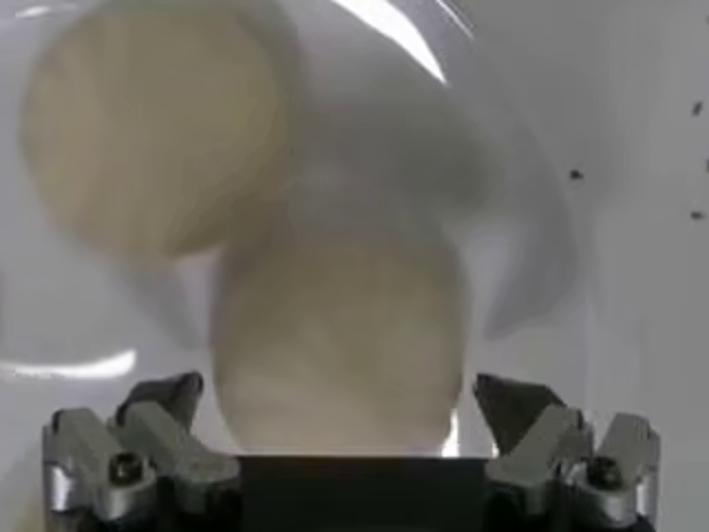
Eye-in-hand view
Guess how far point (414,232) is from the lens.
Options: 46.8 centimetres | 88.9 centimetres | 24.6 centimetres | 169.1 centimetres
24.6 centimetres
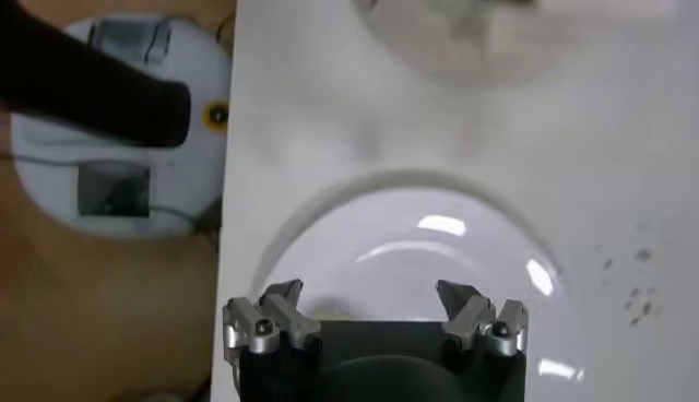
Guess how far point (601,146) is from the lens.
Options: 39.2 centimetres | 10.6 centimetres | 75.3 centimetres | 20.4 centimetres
39.2 centimetres
